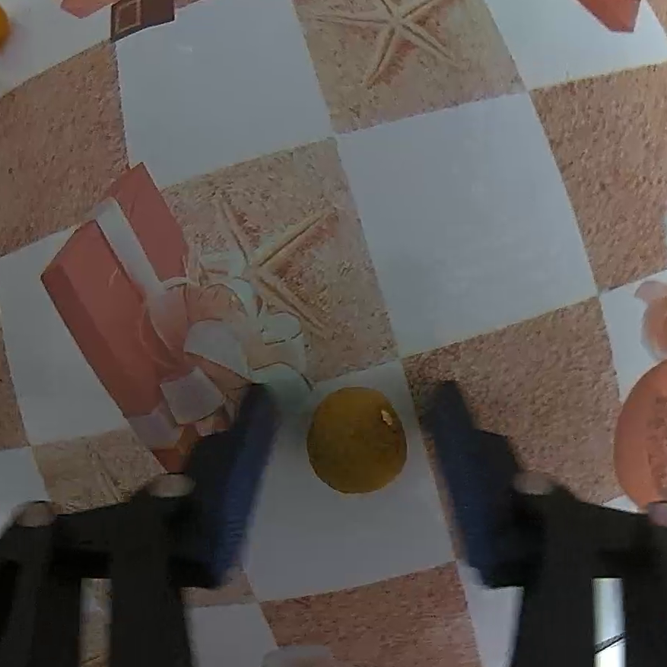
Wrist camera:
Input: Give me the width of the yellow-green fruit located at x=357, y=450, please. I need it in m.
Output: 0.024 meters
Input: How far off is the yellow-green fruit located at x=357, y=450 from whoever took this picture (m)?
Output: 0.106 meters
